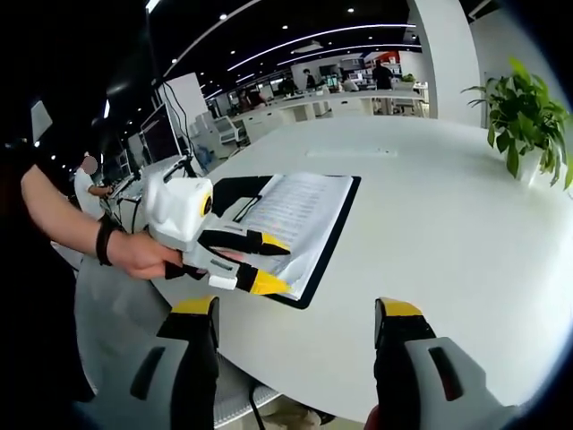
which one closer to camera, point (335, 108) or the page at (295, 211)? The page at (295, 211).
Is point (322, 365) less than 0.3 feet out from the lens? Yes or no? No.
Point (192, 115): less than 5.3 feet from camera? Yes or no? No.
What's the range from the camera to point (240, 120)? Roughly 9.6 feet.
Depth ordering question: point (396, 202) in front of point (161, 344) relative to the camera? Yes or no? No.
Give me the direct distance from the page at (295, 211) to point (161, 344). Roughly 1.0 feet.
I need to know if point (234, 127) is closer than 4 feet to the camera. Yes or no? No.
